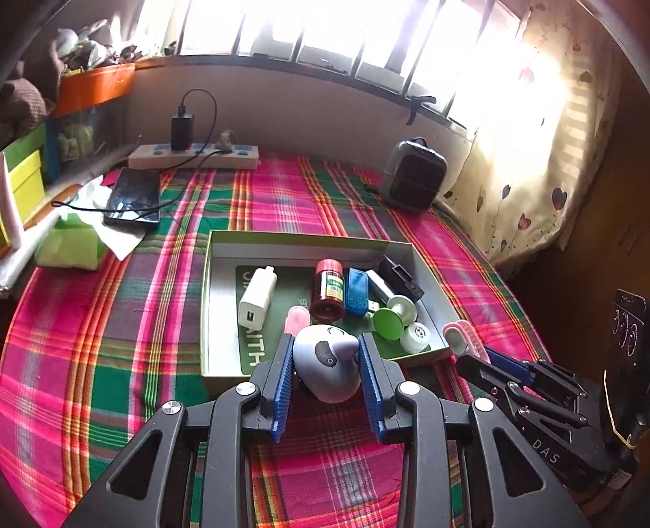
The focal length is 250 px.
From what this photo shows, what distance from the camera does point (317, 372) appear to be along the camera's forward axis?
0.346ft

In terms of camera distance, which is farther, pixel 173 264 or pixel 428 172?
pixel 428 172

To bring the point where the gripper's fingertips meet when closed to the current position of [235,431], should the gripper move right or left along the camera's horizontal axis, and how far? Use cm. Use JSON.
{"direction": "left", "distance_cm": 2.5}

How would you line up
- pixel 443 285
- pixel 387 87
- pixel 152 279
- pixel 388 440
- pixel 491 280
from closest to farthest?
pixel 388 440
pixel 152 279
pixel 443 285
pixel 491 280
pixel 387 87

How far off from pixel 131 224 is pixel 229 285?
145mm

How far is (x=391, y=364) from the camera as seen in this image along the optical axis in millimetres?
93

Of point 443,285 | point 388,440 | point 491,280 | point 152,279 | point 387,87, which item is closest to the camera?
point 388,440

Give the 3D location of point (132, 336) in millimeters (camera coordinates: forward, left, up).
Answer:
(157, 157, -50)

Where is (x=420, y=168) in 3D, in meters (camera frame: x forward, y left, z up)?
(0.407, -0.178, 0.198)

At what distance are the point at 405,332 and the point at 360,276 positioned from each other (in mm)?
74

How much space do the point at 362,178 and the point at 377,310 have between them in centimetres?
40.5

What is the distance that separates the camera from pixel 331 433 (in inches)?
6.18

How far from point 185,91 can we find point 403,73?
51.6cm

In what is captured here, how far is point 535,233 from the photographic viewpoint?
51.2cm

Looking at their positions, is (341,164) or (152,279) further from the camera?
(341,164)

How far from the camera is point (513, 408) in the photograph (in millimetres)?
101

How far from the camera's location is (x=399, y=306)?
0.761ft

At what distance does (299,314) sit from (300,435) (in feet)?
0.302

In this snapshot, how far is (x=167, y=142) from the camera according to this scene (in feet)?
1.465

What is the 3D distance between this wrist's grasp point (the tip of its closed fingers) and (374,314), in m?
0.109

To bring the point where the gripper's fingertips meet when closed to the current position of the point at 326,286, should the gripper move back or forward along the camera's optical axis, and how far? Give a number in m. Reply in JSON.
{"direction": "forward", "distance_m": 0.084}

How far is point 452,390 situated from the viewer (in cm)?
20.9

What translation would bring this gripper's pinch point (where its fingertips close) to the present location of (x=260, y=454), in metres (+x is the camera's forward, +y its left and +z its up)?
(0.002, 0.042, -0.085)

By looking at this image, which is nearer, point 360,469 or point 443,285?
point 360,469

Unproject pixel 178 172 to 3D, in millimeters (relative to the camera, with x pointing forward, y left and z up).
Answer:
(348, 248, 176)

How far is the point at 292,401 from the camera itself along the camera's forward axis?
0.168m

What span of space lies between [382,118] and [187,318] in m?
0.590
